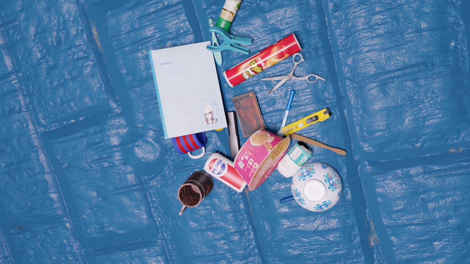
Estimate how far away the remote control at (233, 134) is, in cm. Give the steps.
Edges: (229, 111), (235, 157)
Real span across the line of sight ≈ 13.6 cm
Apparent span = √((235 − 229)² + (157 − 111)²) = 46 px
Focal length ≈ 340 px
Distance = focal length × real span / apparent span = 340 × 13.6 / 46 = 100.5 cm
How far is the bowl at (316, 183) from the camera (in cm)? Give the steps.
Edges: (290, 186), (342, 186)
Real span across the line of sight ≈ 14.4 cm
Apparent span = 342 − 290 = 52 px
Distance = focal length × real span / apparent span = 340 × 14.4 / 52 = 94.2 cm
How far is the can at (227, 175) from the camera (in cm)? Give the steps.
Edges: (207, 159), (246, 184)
Real span across the line of sight ≈ 13.7 cm
Apparent span = √((246 − 207)² + (184 − 159)²) = 46 px
Distance = focal length × real span / apparent span = 340 × 13.7 / 46 = 101.3 cm
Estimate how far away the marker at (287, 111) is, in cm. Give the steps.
Edges: (293, 90), (282, 128)
Real span across the line of sight ≈ 11.2 cm
Apparent span = √((293 − 282)² + (128 − 90)²) = 40 px
Distance = focal length × real span / apparent span = 340 × 11.2 / 40 = 95.2 cm
